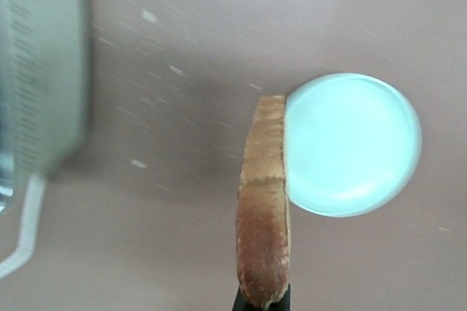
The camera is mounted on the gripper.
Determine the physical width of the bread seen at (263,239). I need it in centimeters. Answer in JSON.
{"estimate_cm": 1.7}

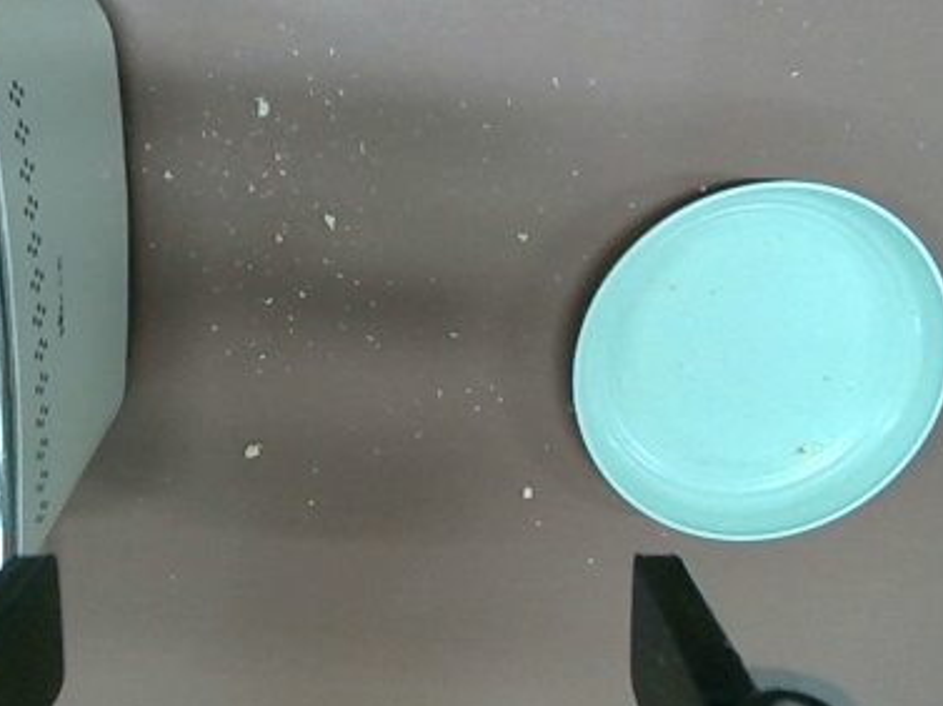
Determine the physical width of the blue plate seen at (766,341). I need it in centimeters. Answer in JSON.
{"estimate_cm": 20.1}

